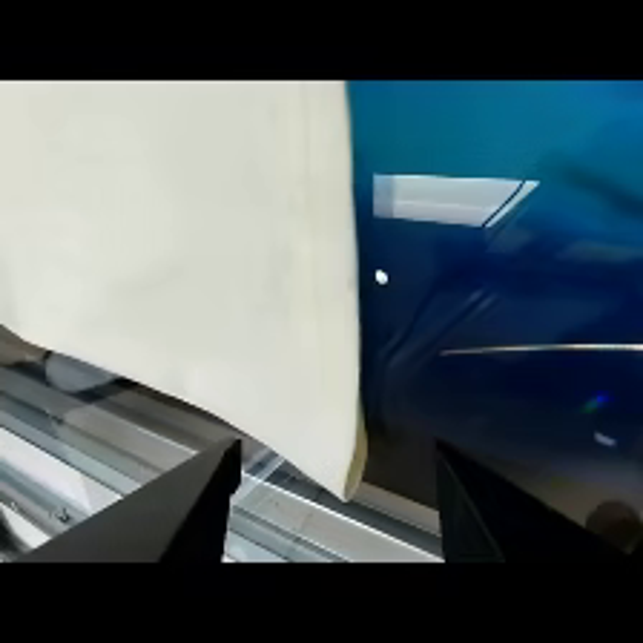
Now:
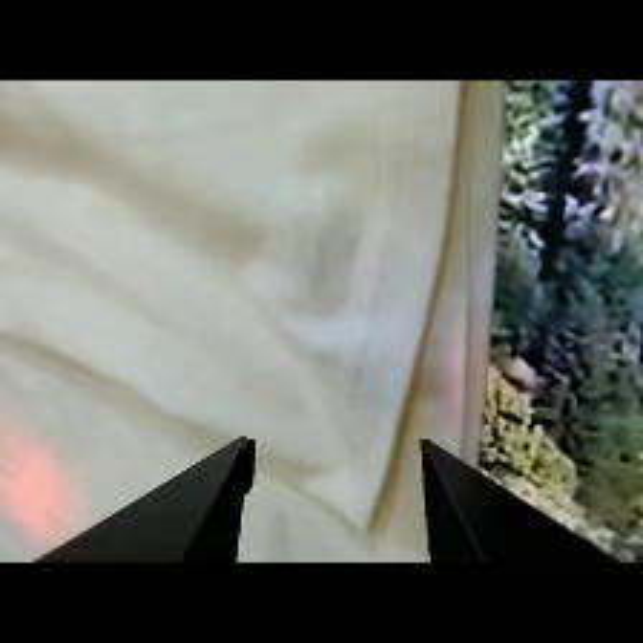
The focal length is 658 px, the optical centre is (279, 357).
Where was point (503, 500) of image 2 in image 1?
on the gripper
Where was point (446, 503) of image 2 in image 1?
on the gripper
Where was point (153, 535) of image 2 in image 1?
on the gripper
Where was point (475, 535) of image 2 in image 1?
on the gripper
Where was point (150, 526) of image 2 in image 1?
on the gripper
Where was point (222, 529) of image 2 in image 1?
on the gripper
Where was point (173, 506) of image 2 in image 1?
on the gripper
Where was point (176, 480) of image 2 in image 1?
on the gripper
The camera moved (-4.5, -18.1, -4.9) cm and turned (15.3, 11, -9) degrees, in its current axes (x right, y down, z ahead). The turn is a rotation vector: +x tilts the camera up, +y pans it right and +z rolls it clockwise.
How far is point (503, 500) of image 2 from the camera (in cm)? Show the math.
Match in image 1: it moves with the camera, so can't triangulate
Depth ≈ 12.6 cm
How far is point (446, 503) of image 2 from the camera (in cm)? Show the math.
Match in image 1: it moves with the camera, so can't triangulate
Depth ≈ 13.6 cm
